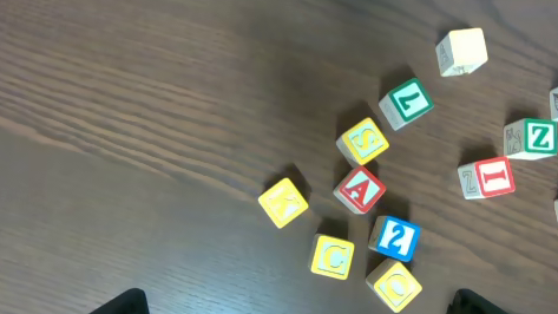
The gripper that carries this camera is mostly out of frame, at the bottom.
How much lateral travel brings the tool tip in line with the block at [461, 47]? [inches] It's 5.6 inches right.
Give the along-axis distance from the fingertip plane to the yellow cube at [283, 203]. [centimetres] 19.5 centimetres ahead.
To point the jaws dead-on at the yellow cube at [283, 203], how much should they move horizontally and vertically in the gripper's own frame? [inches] You'd move 0.3 inches left and 3.2 inches down.
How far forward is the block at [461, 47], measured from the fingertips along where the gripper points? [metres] About 0.271 metres.
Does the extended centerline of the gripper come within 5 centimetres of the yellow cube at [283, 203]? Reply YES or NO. NO
